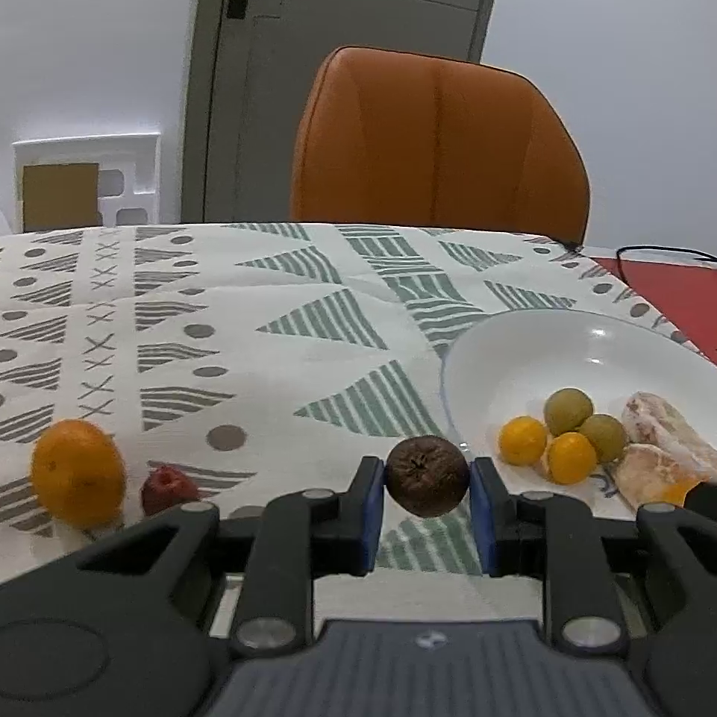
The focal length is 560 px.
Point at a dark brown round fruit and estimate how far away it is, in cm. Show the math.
Location: (426, 473)
Endpoints: (427, 435), (427, 518)
Apparent size = 518 - 435 = 83 px
Real size ~ 2.2 cm
Distance = focal length * real size / apparent size = 560 * 2.2 / 83 = 14.8 cm
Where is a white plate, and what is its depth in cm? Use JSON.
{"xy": [585, 330], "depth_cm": 35.1}
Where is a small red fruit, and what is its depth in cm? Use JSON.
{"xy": [168, 490], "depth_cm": 19.7}
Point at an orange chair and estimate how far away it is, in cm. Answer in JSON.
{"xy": [436, 139], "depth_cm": 78.5}
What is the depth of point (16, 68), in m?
1.10
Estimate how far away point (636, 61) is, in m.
1.08
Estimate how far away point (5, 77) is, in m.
1.10
